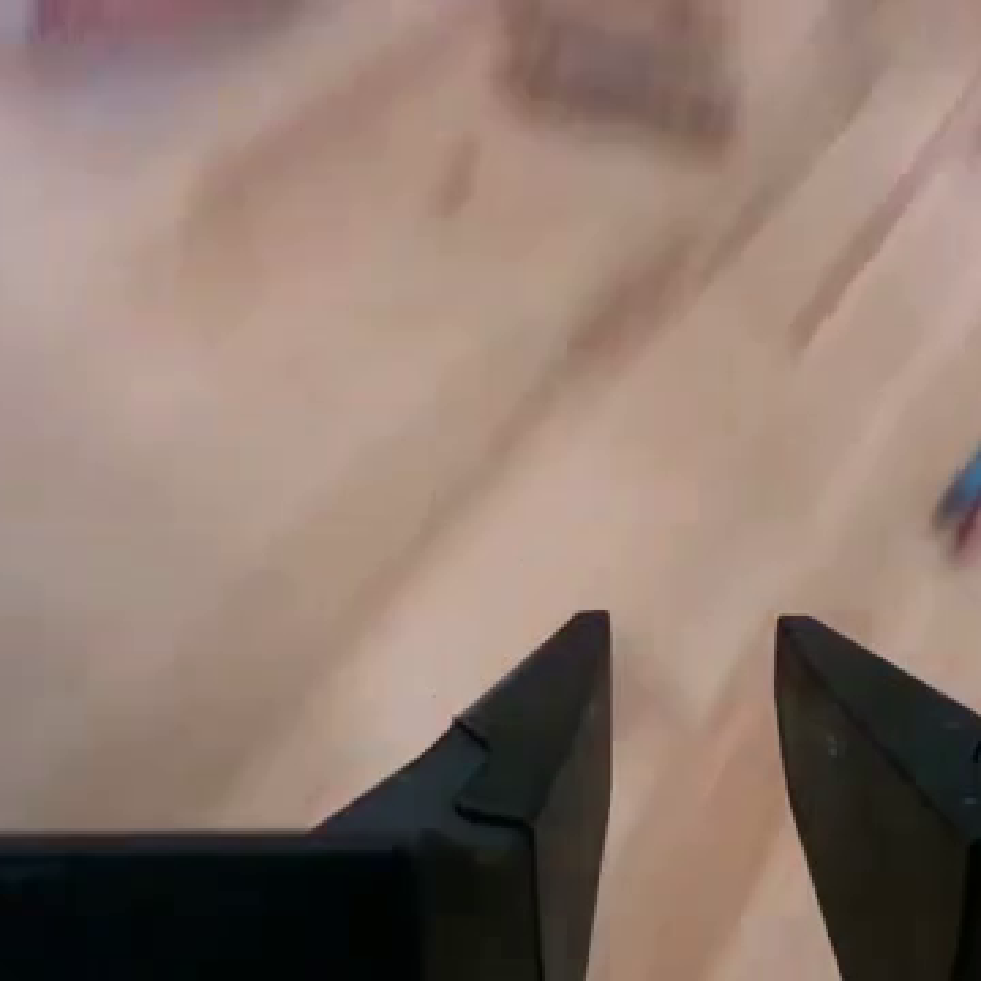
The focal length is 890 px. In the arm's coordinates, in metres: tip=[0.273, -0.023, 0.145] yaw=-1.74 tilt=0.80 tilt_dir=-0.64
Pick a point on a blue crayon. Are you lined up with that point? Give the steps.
Blue crayon: pixel (976, 478)
Going straight down, the gripper lands at: (422, 738)
Offset right in the picture ≈ 0.203 m
Offset up in the picture ≈ 0.104 m
Picture right, in the arm's axes = (cos(yaw), sin(yaw)) = (cos(-1.74), sin(-1.74)) = (-0.168, -0.986)
Picture up, in the arm's axes = (-sin(yaw), cos(yaw)) = (0.986, -0.168)
Move = offset right × picture right + offset up × picture up = 0.203 × (-0.168, -0.986) + 0.104 × (0.986, -0.168) = (0.068, -0.218) m
Target = tip + move = (0.273, -0.023) + (0.068, -0.218) = (0.341, -0.241) m
Length of the move = √(0.068² + (-0.218)²) = 0.228 m
Lined up (within 0.02 m)? 0.228 ≥ 0.02, so no
